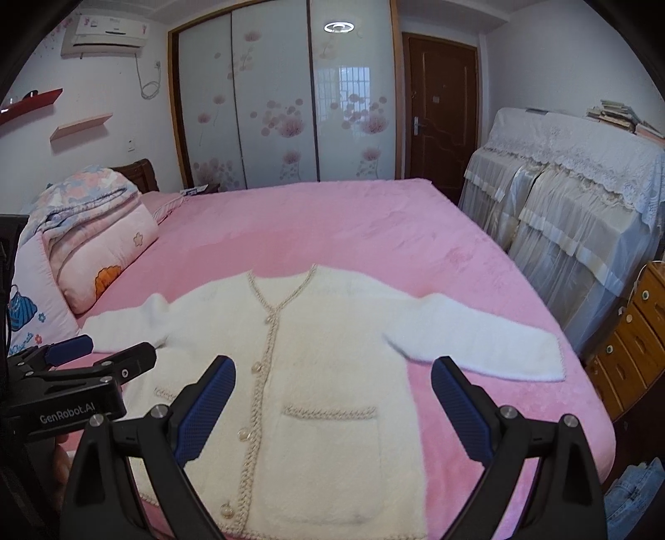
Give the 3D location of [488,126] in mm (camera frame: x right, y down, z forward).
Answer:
(1769, -1809, 2073)

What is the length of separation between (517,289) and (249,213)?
3.866 feet

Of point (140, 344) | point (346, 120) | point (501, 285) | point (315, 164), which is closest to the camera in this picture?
point (140, 344)

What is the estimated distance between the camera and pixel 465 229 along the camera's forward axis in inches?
34.43

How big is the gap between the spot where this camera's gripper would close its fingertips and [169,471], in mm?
97

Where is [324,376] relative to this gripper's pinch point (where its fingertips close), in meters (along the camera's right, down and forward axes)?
(-0.016, 0.121, 0.293)

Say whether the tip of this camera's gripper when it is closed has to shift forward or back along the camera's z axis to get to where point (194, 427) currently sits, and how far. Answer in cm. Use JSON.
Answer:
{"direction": "back", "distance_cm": 5.8}

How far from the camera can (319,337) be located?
497 millimetres

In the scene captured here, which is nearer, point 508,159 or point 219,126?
point 508,159

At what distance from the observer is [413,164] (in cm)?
260.4

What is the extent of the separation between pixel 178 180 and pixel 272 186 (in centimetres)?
100.3

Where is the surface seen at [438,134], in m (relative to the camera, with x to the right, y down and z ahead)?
(1.200, -1.729, 2.353)

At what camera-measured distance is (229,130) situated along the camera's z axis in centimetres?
189.8

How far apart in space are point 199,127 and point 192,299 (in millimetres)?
2205

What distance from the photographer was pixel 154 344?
0.480 metres

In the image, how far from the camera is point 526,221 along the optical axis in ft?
3.301

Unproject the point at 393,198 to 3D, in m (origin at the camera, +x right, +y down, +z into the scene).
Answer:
(0.308, -0.445, 1.218)

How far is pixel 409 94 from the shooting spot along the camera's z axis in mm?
2100

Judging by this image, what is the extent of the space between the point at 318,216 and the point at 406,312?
0.683 metres

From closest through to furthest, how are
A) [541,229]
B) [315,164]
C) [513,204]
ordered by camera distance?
[541,229], [513,204], [315,164]

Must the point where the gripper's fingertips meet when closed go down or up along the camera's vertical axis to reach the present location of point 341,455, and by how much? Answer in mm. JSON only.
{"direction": "down", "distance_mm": 205}

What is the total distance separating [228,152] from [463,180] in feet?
8.763

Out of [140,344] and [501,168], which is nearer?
[140,344]

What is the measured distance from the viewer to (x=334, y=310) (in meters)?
0.557

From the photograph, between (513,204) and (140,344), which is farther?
(513,204)

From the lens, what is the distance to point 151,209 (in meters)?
1.237

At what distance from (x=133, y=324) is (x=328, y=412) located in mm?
569
